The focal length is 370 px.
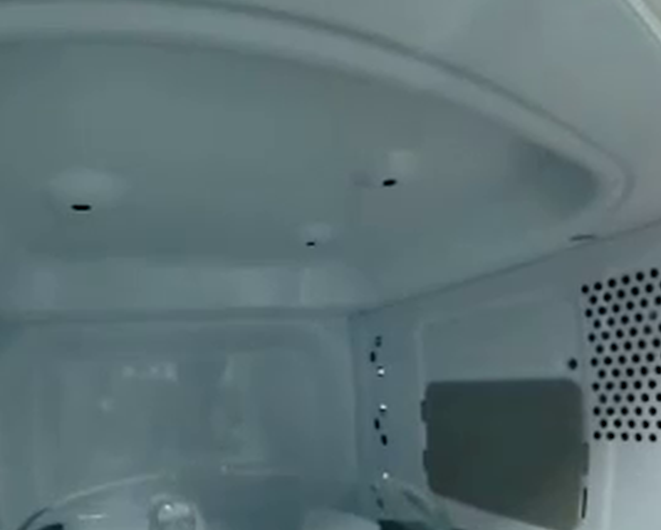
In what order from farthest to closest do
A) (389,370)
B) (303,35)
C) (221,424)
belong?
1. (389,370)
2. (221,424)
3. (303,35)

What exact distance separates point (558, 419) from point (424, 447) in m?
0.096

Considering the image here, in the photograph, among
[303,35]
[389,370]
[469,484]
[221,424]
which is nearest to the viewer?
[303,35]

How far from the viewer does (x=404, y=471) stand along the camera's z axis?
242 mm

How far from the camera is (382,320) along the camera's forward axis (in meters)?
0.282

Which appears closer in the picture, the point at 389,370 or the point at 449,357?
the point at 449,357

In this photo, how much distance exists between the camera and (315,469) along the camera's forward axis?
0.263m

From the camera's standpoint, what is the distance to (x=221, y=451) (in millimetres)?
234

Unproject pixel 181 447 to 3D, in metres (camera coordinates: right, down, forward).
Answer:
(-0.099, 0.126, 0.222)

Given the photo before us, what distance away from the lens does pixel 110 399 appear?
8.15 inches

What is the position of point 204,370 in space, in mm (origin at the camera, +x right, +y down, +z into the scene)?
(-87, 73, 244)

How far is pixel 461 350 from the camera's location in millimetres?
217

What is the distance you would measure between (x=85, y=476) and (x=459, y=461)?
0.242 m

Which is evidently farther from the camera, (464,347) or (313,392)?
(313,392)

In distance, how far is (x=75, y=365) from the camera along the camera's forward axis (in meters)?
0.201

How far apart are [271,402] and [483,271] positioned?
169 mm

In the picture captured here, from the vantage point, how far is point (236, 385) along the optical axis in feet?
0.828

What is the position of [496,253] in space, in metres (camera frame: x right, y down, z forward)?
(0.080, -0.007, 0.185)

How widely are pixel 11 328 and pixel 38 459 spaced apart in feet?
0.305

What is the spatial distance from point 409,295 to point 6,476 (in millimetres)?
299

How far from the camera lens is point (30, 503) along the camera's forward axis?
15.8 cm

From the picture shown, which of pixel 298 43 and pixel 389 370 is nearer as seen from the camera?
pixel 298 43

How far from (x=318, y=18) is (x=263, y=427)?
10.25 inches
